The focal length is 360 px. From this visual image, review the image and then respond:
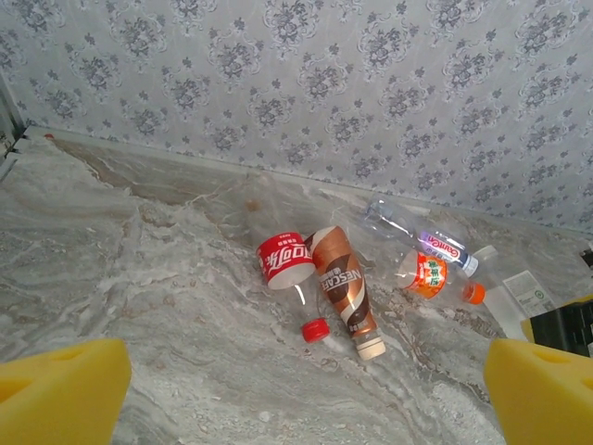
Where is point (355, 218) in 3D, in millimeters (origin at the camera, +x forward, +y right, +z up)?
(574, 85, 7)

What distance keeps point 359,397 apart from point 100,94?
1.698 feet

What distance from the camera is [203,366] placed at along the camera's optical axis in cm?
39.1

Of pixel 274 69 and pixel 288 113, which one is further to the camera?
pixel 288 113

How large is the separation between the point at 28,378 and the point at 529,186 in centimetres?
72.6

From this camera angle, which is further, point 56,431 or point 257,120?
point 257,120

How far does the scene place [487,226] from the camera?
642 millimetres

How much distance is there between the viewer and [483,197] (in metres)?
0.653

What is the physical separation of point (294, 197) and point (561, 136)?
0.415 metres

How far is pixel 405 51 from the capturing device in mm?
445

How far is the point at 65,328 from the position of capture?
14.88 inches

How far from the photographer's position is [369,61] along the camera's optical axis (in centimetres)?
45.5

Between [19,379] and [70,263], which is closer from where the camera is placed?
[19,379]

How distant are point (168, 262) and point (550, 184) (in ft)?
2.079

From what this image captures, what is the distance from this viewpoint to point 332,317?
1.521ft

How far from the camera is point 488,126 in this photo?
0.530 m

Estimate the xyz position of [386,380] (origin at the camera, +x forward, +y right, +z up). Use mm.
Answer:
(433, 103, -188)

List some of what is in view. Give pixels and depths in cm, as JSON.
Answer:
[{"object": "blue-and-purple label", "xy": [422, 239], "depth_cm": 51.6}, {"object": "crushed red-labelled bottle", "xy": [285, 260], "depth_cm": 42.7}, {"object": "brown-labelled bottle", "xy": [345, 292], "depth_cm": 43.4}, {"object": "loose red cap", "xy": [315, 329], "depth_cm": 40.3}, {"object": "orange-and-white-labelled bottle", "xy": [426, 275], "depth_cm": 47.2}]
